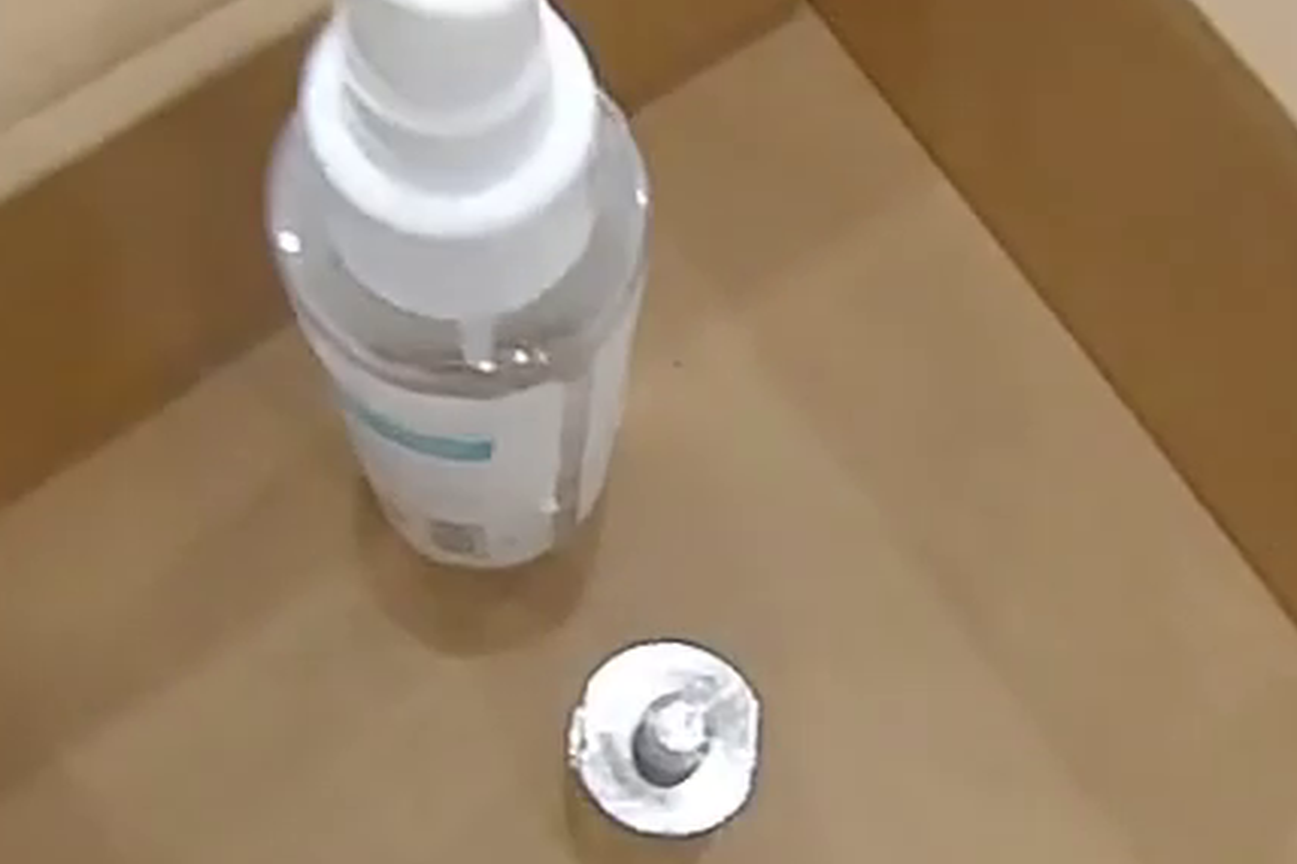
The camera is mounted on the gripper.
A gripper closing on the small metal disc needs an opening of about 2.5 centimeters.
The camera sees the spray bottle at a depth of 13.3 centimeters.
